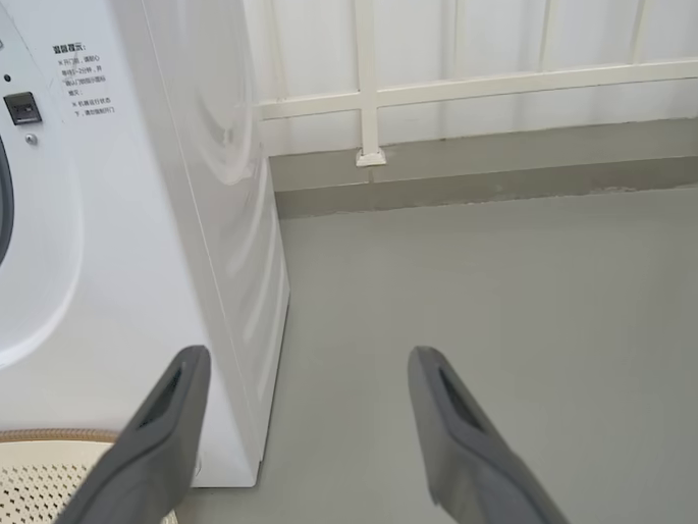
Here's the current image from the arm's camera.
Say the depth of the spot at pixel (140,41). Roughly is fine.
36 centimetres
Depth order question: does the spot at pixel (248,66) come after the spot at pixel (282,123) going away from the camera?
nope
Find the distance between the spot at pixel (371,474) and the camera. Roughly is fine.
62 centimetres
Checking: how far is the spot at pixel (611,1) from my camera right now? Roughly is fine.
132 centimetres
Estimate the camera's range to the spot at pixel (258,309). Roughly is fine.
68 centimetres
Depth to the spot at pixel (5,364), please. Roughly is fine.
47 centimetres
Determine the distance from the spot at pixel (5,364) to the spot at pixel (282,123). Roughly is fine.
112 centimetres
